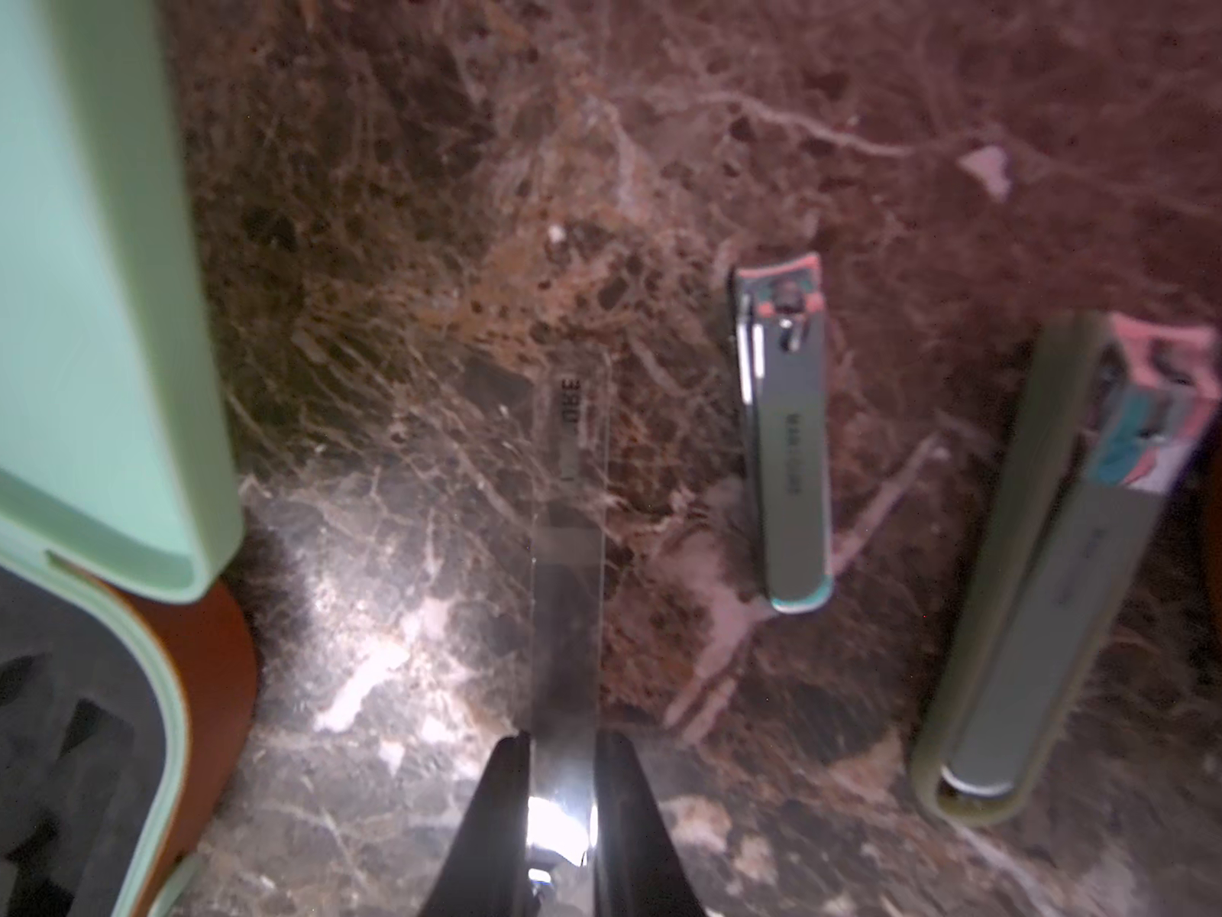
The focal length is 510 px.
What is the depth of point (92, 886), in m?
0.101
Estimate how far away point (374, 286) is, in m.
0.092
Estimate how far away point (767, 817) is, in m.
0.104
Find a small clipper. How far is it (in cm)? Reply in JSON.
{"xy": [1123, 390], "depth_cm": 7.4}
